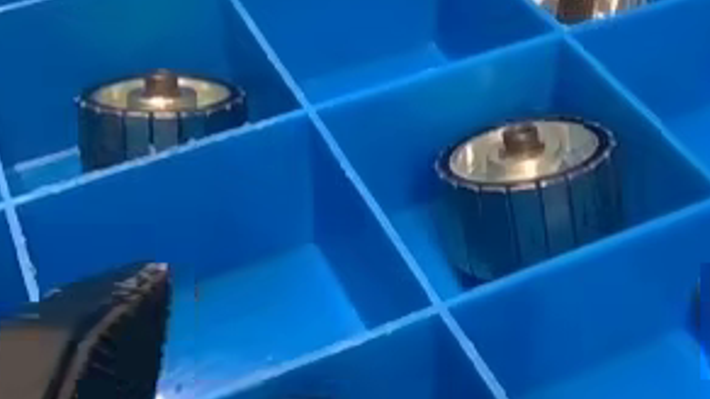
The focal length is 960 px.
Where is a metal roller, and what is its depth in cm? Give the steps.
Pixel: (531, 186)
Edge pixels: (443, 222), (613, 156)
Apparent span = sqrt((613 - 443)**2 + (222 - 156)**2) = 182 px
Physical span ~ 3.6 cm
Depth = focal length * physical span / apparent span = 960 * 3.6 / 182 = 19.0 cm
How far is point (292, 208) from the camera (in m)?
0.201
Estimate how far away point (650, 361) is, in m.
0.189
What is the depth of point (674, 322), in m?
0.191
